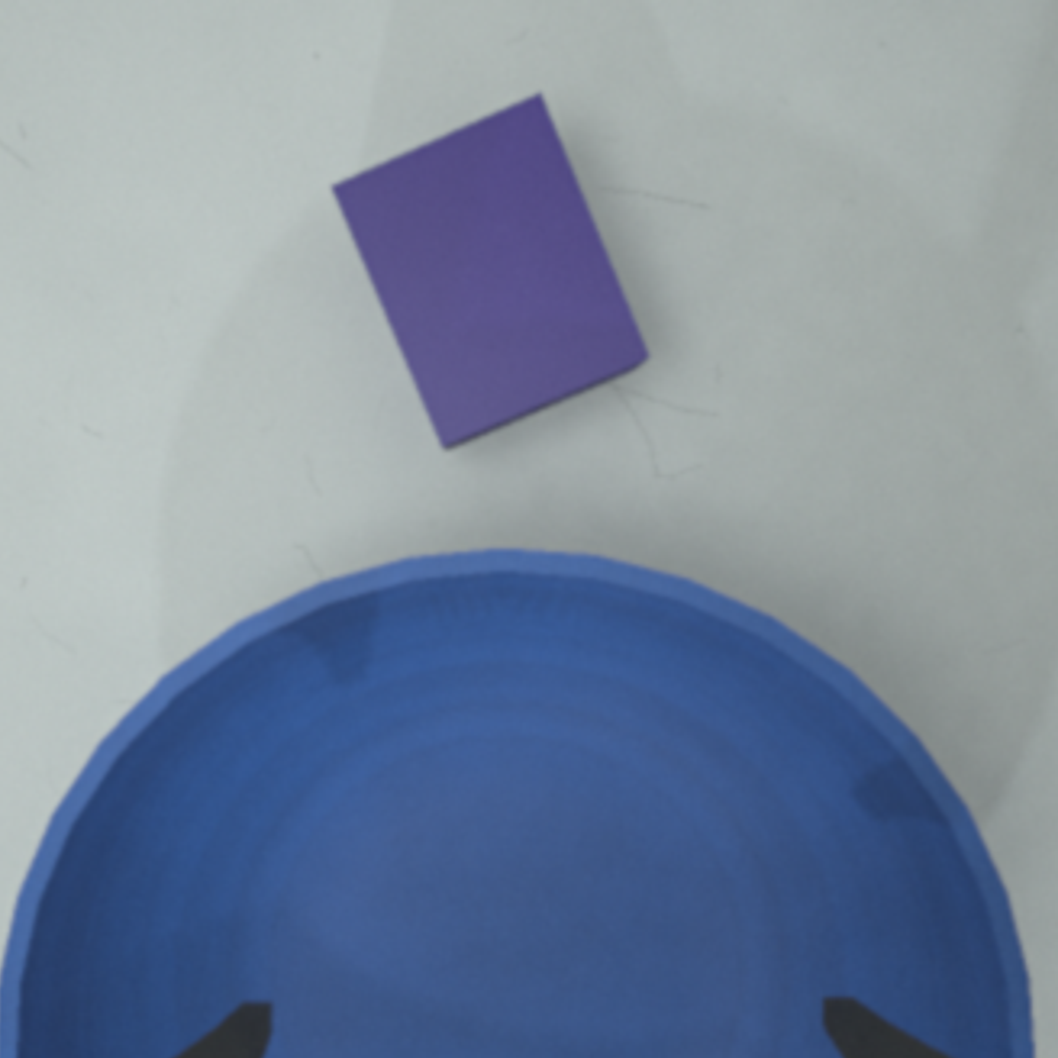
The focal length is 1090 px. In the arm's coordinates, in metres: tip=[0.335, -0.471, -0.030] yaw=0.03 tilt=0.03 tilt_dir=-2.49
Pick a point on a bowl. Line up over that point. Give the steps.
Bowl: pixel (511, 878)
Spot straight below the gripper: (539, 919)
Error right in the image: about -0.005 m
Error up in the image: about 0.006 m
Image right, in the arm's axes = (cos(yaw), sin(yaw)) = (cos(0.03), sin(0.03)) = (1.000, 0.030)
Image up, in the arm's axes = (-sin(yaw), cos(yaw)) = (-0.030, 1.000)
Move = error right * image right + error up * image up = -0.005 * (1.000, 0.030) + 0.006 * (-0.030, 1.000) = (-0.005, 0.006) m
New position = tip + move = (0.335, -0.471) + (-0.005, 0.006) = (0.330, -0.465) m
Length of the move = sqrt((-0.005)^2 + 0.006^2) = 0.008 m
Lined up to begin with (within 0.02 m)? 0.008 < 0.02, so yes
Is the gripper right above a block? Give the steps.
Block: pixel (491, 272)
Spot straight below the gripper: (539, 919)
Error right in the image: about -0.007 m
Error up in the image: about 0.100 m
Image right, in the arm's axes = (cos(yaw), sin(yaw)) = (cos(0.03), sin(0.03)) = (1.000, 0.030)
Image up, in the arm's axes = (-sin(yaw), cos(yaw)) = (-0.030, 1.000)
Move = error right * image right + error up * image up = -0.007 * (1.000, 0.030) + 0.100 * (-0.030, 1.000) = (-0.010, 0.100) m
New position = tip + move = (0.335, -0.471) + (-0.010, 0.100) = (0.325, -0.371) m
Length of the move = sqrt((-0.010)^2 + 0.100^2) = 0.100 m
Lined up (within 0.02 m)? 0.100 >= 0.02, so no
